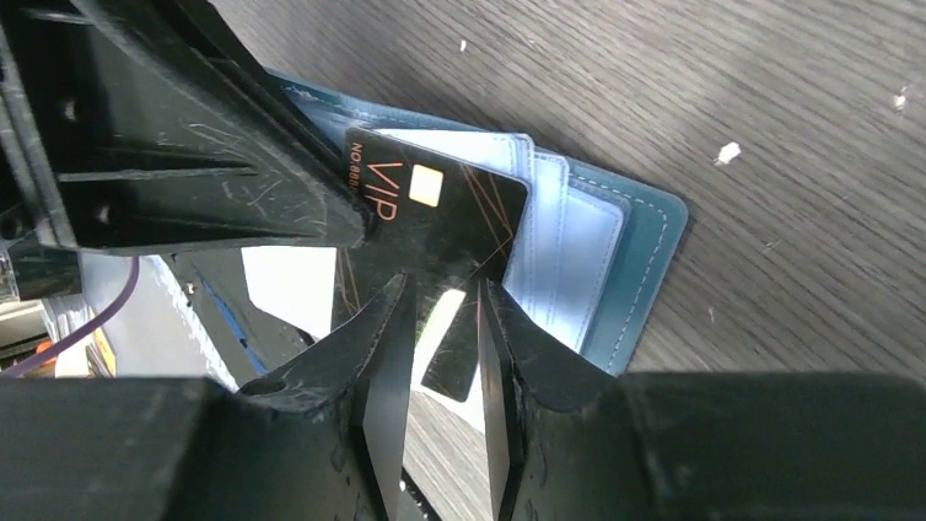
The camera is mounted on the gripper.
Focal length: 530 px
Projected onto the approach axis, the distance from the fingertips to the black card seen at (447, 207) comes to 1.6 cm.
